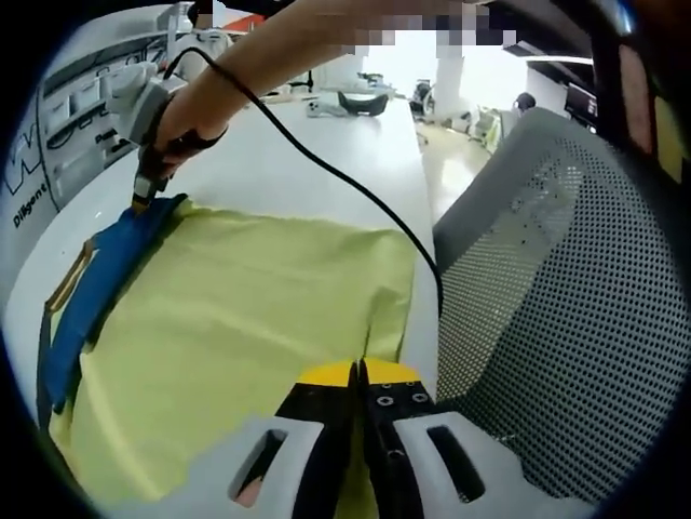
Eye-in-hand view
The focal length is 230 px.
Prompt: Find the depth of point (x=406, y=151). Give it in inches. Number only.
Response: 15

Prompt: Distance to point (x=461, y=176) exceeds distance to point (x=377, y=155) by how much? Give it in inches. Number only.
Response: 80

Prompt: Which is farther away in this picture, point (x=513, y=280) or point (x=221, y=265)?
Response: point (x=221, y=265)

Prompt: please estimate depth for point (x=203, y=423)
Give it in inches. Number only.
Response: 3

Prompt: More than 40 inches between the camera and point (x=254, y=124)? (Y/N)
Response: N

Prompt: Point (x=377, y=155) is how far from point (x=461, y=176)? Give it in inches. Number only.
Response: 99

